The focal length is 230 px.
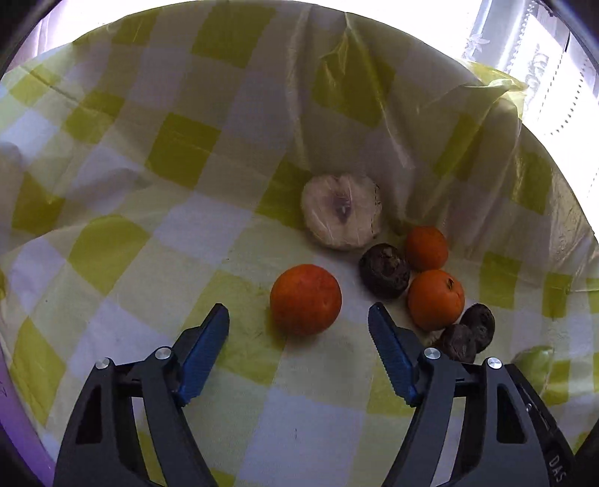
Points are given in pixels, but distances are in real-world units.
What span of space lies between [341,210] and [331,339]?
3.59 inches

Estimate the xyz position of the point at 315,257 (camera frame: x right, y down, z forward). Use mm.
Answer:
(11, 7, 168)

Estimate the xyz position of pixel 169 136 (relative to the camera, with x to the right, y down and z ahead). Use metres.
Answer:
(-0.116, -0.099, 0.161)

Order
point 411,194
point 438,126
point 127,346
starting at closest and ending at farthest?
point 127,346 < point 438,126 < point 411,194

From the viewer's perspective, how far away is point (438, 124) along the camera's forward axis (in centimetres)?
12.8

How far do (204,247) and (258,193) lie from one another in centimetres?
6.6

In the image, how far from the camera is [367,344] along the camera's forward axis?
0.134 metres

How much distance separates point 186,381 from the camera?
6.1 cm

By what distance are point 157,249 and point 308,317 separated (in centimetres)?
11.2

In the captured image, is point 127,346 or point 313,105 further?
point 313,105

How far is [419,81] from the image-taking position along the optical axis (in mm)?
112

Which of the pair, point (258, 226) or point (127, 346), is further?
point (258, 226)

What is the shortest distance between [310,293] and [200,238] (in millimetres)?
91

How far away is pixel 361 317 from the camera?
0.146 m

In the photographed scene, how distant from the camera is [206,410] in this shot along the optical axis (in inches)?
3.49

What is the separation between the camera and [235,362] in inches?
4.32

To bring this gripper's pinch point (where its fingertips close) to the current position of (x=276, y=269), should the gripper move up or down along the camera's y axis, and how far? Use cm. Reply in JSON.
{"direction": "up", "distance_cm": 2.1}

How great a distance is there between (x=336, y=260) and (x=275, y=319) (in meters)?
0.072

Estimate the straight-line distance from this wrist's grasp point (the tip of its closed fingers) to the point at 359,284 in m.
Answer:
0.053

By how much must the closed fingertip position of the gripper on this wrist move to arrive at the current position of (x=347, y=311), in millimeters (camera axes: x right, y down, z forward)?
(31, 7, 16)

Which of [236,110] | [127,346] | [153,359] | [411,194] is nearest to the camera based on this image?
[153,359]

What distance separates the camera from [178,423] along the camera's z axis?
41 millimetres

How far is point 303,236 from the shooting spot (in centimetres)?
17.8

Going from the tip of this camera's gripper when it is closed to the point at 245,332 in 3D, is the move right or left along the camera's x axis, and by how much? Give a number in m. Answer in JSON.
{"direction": "left", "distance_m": 0.031}

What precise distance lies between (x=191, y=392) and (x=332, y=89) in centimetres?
18.7

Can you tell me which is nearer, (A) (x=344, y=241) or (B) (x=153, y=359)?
(B) (x=153, y=359)

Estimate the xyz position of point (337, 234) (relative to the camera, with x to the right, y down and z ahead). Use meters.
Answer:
(0.026, -0.010, 0.165)
